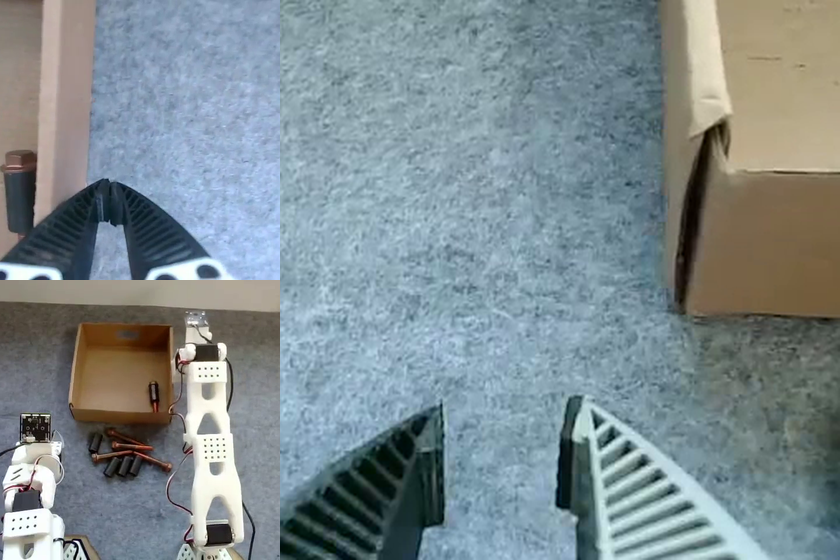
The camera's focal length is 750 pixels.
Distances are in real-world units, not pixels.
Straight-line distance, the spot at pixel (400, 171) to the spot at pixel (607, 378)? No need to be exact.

8 centimetres

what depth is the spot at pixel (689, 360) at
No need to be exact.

17 centimetres

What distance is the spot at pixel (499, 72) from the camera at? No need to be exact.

22 centimetres

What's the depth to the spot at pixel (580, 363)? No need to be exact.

17 centimetres

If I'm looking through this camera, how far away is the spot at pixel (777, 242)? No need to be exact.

15 centimetres

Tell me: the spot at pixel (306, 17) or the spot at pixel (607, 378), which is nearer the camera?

The spot at pixel (607, 378)

